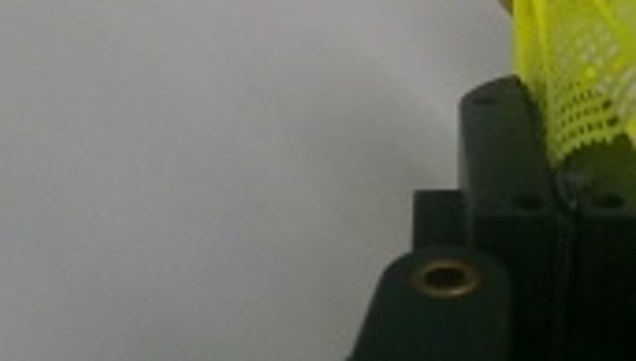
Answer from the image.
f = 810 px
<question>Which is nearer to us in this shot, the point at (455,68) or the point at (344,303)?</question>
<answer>point at (344,303)</answer>
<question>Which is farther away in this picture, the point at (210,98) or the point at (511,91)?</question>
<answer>point at (210,98)</answer>
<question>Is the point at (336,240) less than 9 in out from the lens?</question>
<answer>Yes.</answer>
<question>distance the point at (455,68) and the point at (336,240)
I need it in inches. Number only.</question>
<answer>2.0</answer>
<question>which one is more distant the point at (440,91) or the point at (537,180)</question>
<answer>point at (440,91)</answer>
